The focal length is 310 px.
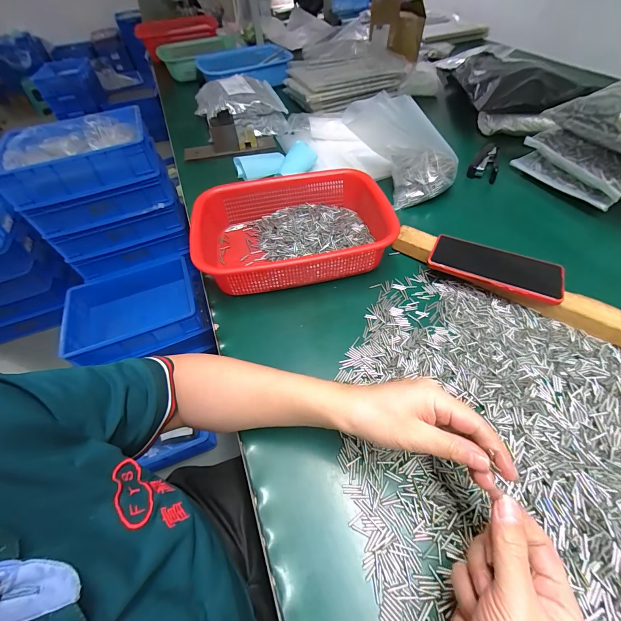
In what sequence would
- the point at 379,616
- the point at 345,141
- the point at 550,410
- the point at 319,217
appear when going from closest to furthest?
the point at 379,616
the point at 550,410
the point at 319,217
the point at 345,141

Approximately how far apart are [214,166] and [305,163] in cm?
21.8

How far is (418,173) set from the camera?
1.744 ft

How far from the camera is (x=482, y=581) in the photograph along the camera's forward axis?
0.207 meters

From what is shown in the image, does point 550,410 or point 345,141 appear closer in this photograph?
point 550,410

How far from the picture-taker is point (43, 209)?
0.887m

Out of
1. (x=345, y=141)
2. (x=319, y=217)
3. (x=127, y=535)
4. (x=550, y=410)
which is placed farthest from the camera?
(x=345, y=141)

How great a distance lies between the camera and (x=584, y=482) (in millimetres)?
284

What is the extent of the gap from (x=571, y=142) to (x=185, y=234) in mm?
1099

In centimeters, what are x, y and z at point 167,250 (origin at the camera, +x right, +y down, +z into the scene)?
(-52.9, -22.6, 113.6)

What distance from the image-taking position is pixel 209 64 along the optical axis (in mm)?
964

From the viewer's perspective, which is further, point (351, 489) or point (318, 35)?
point (318, 35)

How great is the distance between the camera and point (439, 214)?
58.5 cm

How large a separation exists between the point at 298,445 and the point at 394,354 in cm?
15.4

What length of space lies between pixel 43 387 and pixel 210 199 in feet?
1.150

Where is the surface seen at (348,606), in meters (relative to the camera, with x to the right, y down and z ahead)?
(0.031, 0.236, 0.257)

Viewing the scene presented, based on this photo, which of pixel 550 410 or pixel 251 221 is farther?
pixel 251 221

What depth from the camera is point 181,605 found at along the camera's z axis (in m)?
0.201

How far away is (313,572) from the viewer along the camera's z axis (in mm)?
272

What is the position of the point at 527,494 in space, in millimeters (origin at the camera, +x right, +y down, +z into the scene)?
(197, 166, 285)

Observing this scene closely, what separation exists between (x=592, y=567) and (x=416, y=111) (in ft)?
1.798

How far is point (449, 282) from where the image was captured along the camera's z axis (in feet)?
1.464

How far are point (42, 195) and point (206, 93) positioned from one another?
54.7 centimetres
